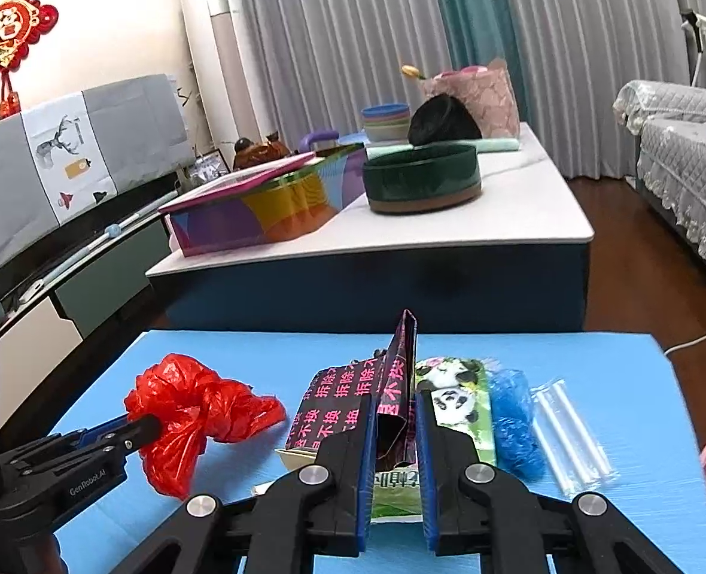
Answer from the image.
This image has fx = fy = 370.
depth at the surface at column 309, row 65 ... 78.4 in
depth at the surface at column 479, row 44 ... 61.3 in
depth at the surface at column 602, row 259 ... 38.6 in
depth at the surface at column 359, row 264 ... 14.0 in
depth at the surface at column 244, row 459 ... 10.9 in
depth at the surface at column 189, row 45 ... 66.0 in
